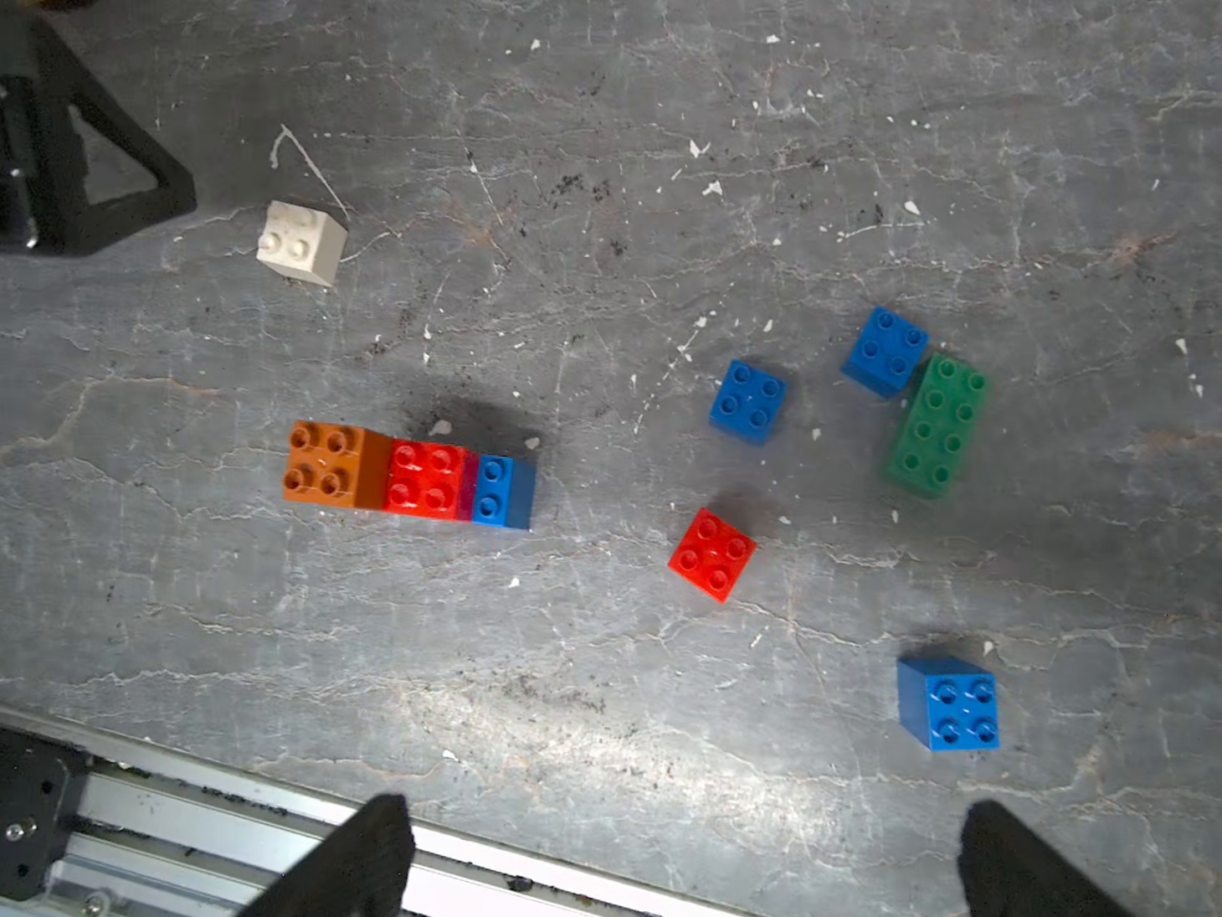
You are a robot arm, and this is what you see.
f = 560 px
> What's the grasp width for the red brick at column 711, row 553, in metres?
About 0.031 metres across.
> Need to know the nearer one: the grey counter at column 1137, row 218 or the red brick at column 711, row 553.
The closer one is the red brick.
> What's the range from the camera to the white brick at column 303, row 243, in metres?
Approximately 0.301 metres.
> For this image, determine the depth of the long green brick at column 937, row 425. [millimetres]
I'd estimate 287 millimetres.
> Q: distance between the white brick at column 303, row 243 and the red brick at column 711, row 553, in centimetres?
26.6 centimetres or so.
